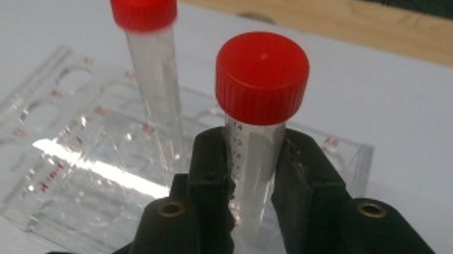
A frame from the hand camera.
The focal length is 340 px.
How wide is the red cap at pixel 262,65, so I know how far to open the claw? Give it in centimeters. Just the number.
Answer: 1.6
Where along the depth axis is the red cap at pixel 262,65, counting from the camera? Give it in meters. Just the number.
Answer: 0.060
